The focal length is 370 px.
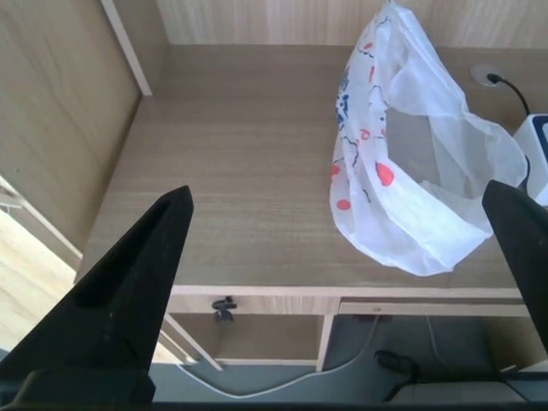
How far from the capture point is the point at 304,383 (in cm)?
99.7

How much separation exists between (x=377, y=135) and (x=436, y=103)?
200 mm

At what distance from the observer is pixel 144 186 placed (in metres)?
0.519

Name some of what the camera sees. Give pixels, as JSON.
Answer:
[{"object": "bag", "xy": [404, 171]}]

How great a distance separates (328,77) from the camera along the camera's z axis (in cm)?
63.8

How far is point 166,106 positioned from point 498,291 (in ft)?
1.723

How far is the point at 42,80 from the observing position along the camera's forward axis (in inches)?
16.78

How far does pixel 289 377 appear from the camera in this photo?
1.009 meters

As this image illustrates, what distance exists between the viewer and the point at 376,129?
404 mm

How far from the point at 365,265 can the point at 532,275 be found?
13.54 inches

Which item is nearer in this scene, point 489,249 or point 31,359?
point 31,359

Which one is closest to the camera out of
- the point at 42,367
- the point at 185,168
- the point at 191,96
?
the point at 42,367

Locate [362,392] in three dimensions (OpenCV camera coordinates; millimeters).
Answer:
(227, 485, 973)

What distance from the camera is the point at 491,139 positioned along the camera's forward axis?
18.83 inches

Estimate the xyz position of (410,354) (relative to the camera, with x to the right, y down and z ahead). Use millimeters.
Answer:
(368, 407, 1017)

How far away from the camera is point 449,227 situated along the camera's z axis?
1.223ft

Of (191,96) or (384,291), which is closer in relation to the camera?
(384,291)

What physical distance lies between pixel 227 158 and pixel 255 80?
0.174 meters
